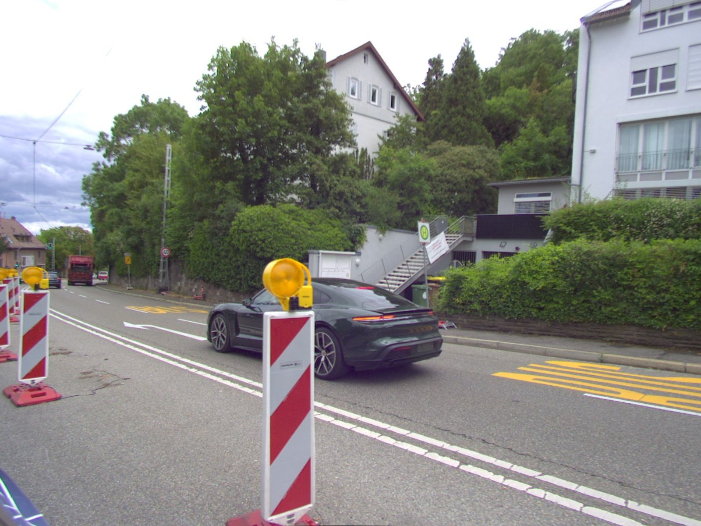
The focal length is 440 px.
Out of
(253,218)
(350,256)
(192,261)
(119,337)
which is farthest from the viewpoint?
(192,261)

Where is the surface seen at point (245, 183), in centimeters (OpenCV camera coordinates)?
(-524, -386, 2169)

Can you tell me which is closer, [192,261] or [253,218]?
[253,218]

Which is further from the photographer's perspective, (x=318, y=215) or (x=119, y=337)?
(x=318, y=215)

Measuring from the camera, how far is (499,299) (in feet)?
36.4

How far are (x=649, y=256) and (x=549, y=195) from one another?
15.5 meters

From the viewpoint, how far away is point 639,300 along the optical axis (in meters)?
9.16

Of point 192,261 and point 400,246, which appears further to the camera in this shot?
point 192,261

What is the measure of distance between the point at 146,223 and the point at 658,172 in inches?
1171

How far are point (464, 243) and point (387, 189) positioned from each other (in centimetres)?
499

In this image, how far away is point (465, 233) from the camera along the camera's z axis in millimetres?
21538

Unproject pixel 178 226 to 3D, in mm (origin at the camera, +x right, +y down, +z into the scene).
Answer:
(-9775, -2013, 24709)

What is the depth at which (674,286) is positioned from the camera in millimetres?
8680

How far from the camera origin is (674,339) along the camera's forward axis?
8670 mm

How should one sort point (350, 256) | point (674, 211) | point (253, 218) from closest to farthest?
point (674, 211), point (253, 218), point (350, 256)

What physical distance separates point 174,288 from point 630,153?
25.5 metres

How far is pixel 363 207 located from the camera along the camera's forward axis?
891 inches

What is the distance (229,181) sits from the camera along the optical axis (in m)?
21.6

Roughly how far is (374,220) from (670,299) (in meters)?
13.4

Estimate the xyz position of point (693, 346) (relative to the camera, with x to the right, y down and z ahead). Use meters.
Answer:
(6.57, 1.56, 8.48)

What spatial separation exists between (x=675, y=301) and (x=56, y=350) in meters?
12.0

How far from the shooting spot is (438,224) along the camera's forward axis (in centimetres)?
2235

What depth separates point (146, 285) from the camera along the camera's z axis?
32793mm
